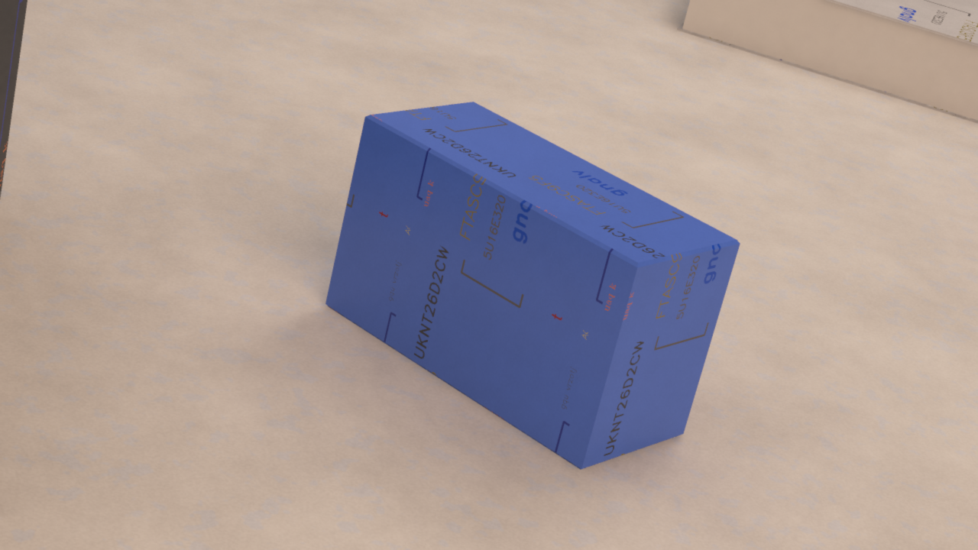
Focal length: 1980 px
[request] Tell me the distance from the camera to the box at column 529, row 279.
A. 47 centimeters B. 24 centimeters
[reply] A
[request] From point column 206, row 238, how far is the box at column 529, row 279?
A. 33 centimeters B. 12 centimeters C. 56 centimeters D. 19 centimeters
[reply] B
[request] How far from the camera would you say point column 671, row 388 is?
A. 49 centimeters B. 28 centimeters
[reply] A
